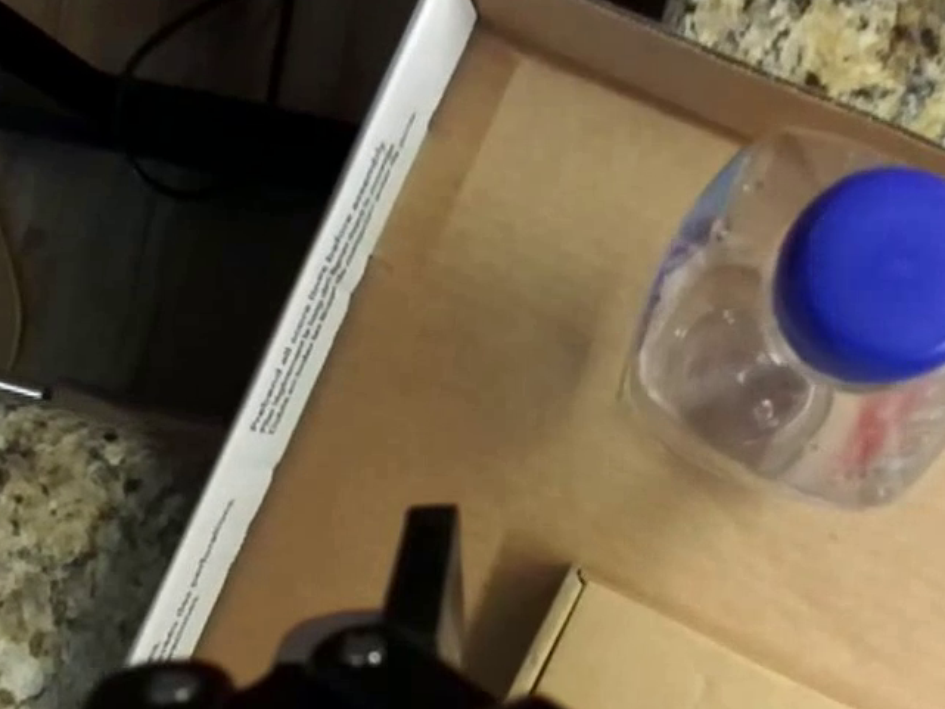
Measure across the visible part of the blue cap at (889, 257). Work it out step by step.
Real size ≈ 3.0 cm
Opposite edges: (889, 168), (889, 382)
Apparent size = 382 - 168 = 214 px
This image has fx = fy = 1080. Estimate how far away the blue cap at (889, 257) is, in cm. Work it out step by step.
Distance from the camera = focal length * real size / apparent size = 1080 * 3.0 / 214 = 15.1 cm
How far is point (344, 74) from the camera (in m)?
1.200
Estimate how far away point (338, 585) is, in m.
0.333
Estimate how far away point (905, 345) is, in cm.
14.8
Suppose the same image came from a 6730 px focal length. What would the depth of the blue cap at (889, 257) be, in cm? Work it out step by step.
Distance from the camera = focal length * real size / apparent size = 6730 * 3.0 / 214 = 94.3 cm
